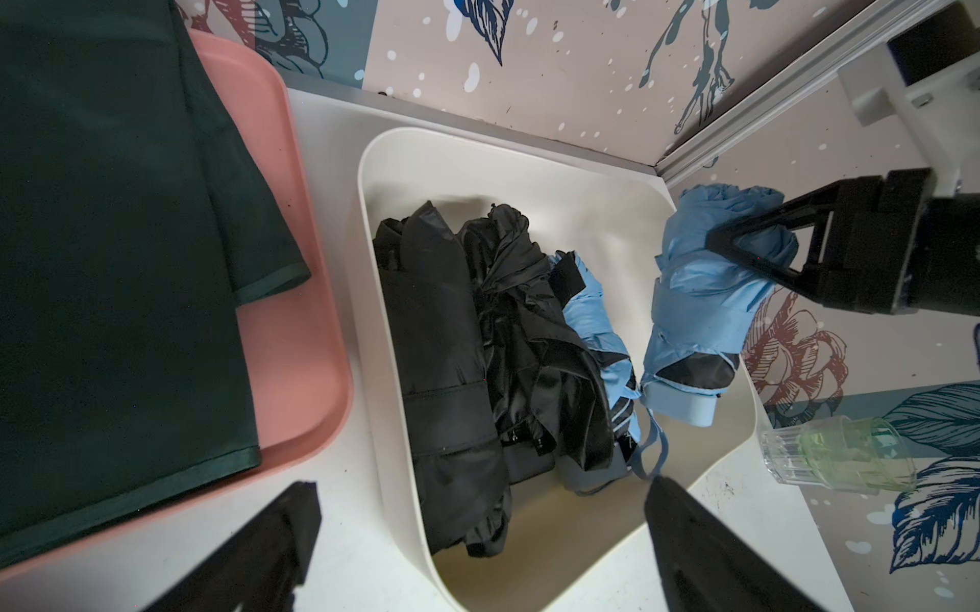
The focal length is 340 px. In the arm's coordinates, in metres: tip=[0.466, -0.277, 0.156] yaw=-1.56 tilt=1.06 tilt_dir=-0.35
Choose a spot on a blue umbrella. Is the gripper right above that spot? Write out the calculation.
Blue umbrella: pixel (699, 286)
Going straight down, the gripper lands at: (403, 493)
Error right in the picture ≈ 0.187 m
Error up in the picture ≈ 0.123 m
Picture right, in the arm's axes = (cos(yaw), sin(yaw)) = (cos(-1.56), sin(-1.56)) = (0.011, -1.000)
Picture up, in the arm's axes = (-sin(yaw), cos(yaw)) = (1.000, 0.011)
Move = error right × picture right + error up × picture up = 0.187 × (0.011, -1.000) + 0.123 × (1.000, 0.011) = (0.125, -0.186) m
New position = tip + move = (0.466, -0.277) + (0.125, -0.186) = (0.591, -0.463) m
Length of the move = √(0.125² + (-0.186)²) = 0.224 m
Lined up (within 0.02 m)? 0.224 ≥ 0.02, so no
